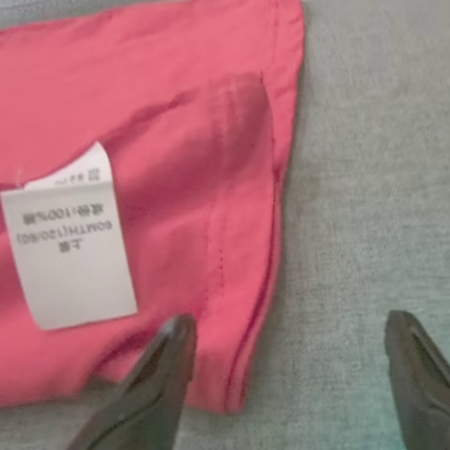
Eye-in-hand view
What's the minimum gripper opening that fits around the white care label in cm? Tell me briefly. About 2.6 centimetres.
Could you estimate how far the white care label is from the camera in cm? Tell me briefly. Depth: 11.3 centimetres.
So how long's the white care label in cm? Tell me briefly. It's about 3.8 centimetres long.
